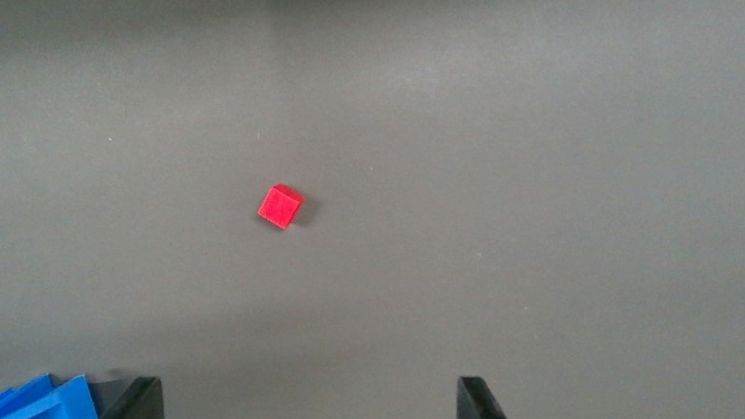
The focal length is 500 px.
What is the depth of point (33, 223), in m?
0.607
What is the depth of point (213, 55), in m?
0.568
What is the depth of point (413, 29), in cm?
55.5
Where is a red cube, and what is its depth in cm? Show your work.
Position in the image: (279, 209)
Opposite edges: (271, 221), (290, 190)
Size in the image = sqrt((290 - 271)^2 + (221 - 190)^2) = 36 px
Real size ≈ 4.0 cm
Depth = focal length * real size / size in the image = 500 * 4.0 / 36 = 55.6 cm
